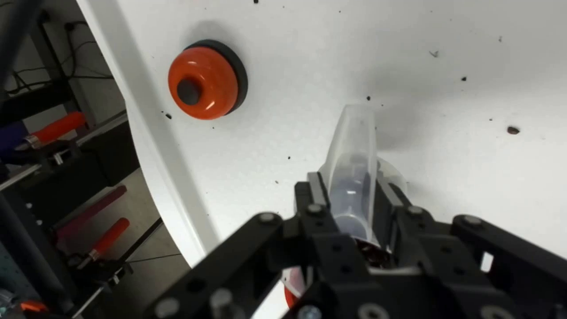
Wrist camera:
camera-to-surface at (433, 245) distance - 10.0 cm
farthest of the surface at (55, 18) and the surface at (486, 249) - The surface at (55, 18)
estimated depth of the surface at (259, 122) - 31.5 cm
